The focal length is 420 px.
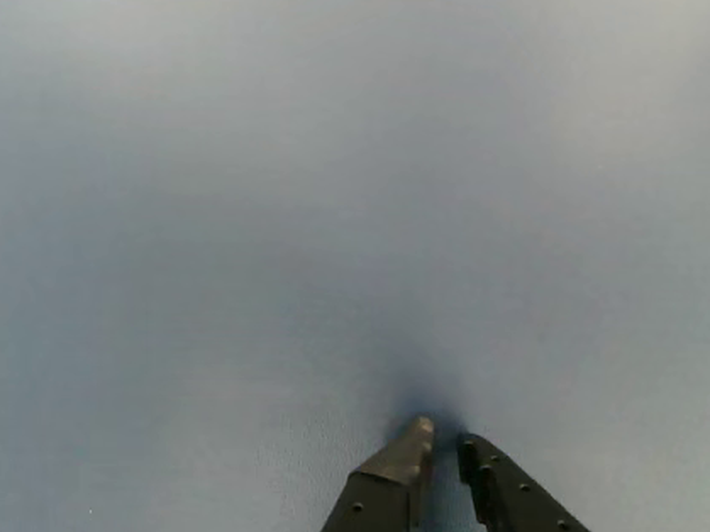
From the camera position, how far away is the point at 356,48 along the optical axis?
0.125 m

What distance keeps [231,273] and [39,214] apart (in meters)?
0.064

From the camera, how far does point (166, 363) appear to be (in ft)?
0.413

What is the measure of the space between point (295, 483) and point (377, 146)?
0.101 meters

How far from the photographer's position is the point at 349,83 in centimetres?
12.4

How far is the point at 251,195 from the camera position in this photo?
126mm

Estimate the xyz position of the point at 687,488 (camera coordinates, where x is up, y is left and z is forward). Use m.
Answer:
(-0.062, -0.092, 0.108)

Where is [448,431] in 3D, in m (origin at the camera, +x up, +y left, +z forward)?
(-0.047, -0.027, 0.116)

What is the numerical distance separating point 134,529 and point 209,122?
123mm

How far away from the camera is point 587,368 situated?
0.369 feet

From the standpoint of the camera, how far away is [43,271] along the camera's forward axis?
0.434ft

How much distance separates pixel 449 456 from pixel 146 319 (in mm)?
97

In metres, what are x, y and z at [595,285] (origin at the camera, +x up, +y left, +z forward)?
(-0.006, -0.067, 0.113)

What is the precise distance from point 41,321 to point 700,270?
19.3cm

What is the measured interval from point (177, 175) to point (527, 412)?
12.4cm

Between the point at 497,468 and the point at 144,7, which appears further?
the point at 144,7

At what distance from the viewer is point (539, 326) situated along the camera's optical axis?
11.4cm

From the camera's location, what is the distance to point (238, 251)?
0.125 m

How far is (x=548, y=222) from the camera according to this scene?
0.378 feet
